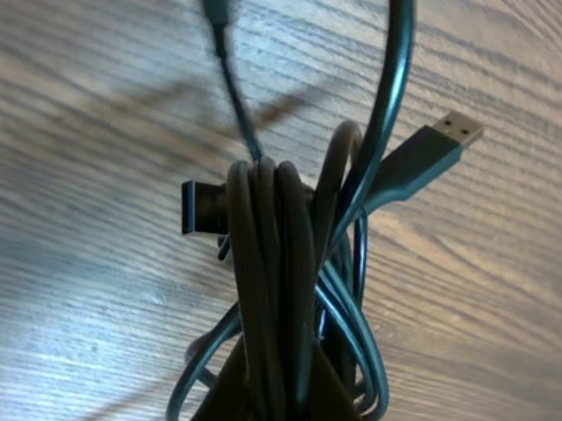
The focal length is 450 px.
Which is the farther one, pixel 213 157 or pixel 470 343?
pixel 470 343

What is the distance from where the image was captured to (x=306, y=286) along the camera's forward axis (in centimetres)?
7.7

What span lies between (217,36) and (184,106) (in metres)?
0.032

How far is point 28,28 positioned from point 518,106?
0.240 m

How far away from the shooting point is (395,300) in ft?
0.876

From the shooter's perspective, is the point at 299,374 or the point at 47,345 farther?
the point at 47,345

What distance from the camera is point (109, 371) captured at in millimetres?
222

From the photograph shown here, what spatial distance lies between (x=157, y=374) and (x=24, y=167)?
0.120 meters

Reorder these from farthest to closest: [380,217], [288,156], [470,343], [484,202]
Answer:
[470,343] → [484,202] → [380,217] → [288,156]

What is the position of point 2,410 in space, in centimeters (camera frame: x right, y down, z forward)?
(-12.9, 9.2, 21.1)

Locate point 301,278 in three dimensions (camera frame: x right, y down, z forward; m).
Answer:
(0.003, 0.012, 0.078)

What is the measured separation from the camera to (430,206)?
0.251 meters

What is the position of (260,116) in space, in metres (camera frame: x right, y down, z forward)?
(-0.009, -0.043, 0.203)

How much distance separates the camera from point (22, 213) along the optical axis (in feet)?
0.607

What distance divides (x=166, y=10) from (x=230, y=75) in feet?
0.116

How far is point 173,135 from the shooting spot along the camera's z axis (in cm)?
19.3

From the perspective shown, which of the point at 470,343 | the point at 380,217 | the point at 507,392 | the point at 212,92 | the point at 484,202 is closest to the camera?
the point at 212,92

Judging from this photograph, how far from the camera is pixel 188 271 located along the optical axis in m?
0.217

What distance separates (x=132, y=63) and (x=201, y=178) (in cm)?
5.6

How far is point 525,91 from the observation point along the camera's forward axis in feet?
0.805

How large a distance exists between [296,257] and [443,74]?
0.183 m

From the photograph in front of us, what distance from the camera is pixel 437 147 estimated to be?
127 millimetres
